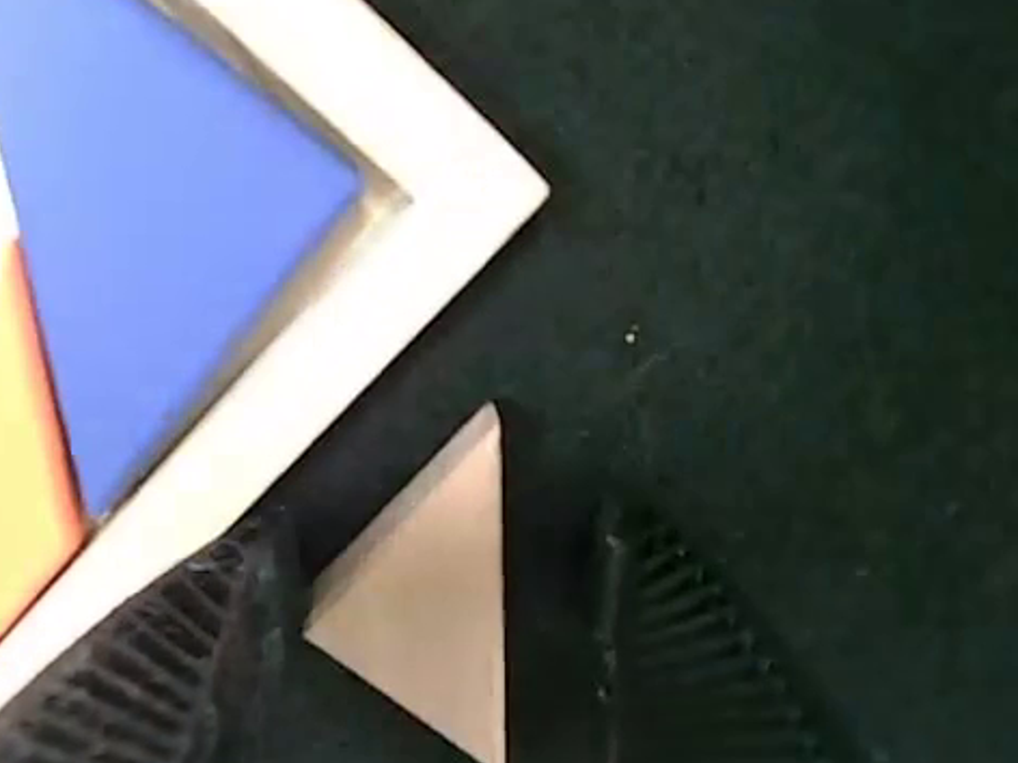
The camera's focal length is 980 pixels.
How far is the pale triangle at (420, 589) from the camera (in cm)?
12.2
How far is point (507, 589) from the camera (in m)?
0.125
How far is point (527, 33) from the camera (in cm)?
10.2
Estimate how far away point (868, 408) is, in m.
0.118
